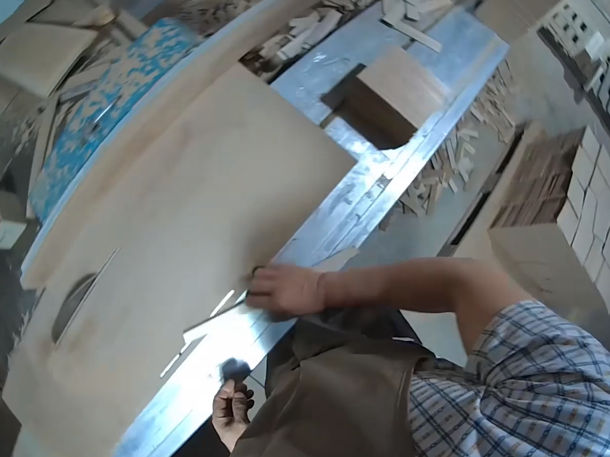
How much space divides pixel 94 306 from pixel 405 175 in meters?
0.743

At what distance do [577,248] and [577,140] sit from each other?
0.624 m

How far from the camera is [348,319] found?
725mm

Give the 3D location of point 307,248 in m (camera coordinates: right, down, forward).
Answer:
(0.004, 0.039, 0.610)

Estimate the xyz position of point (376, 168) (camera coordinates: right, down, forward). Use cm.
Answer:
(15.2, -12.7, 64.2)

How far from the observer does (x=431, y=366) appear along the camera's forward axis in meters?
0.327

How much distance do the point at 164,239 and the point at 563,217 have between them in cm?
136.0

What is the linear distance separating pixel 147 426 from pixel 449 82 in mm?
1126

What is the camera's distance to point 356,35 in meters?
0.662

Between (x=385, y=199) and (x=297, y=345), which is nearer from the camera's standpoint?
(x=297, y=345)

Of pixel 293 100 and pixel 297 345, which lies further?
pixel 293 100

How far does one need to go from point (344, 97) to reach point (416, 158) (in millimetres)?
208

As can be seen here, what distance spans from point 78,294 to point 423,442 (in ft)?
2.314

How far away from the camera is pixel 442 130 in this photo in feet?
2.181

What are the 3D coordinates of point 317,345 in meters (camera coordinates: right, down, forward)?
(0.019, 0.208, 0.528)

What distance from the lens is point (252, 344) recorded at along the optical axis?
0.592 metres

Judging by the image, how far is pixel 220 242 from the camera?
60.3 centimetres

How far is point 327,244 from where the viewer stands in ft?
2.019

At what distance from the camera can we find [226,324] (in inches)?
23.29

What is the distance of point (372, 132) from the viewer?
62.9cm
